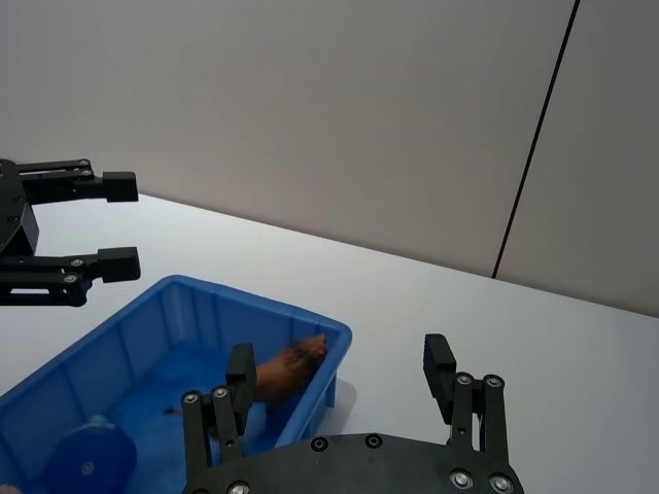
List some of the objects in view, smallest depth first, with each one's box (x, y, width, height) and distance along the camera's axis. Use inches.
1. blue round lid: [46, 421, 91, 73], 10.7 in
2. blue plastic bin: [0, 276, 351, 218], 14.8 in

